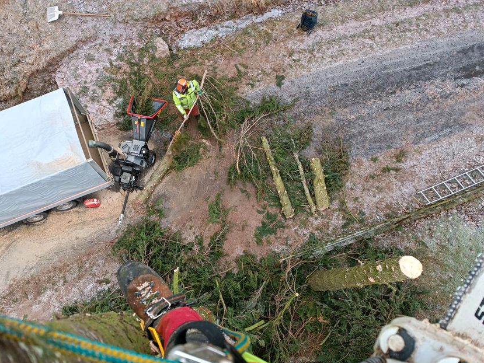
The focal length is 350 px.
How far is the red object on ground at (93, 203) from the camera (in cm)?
787.1
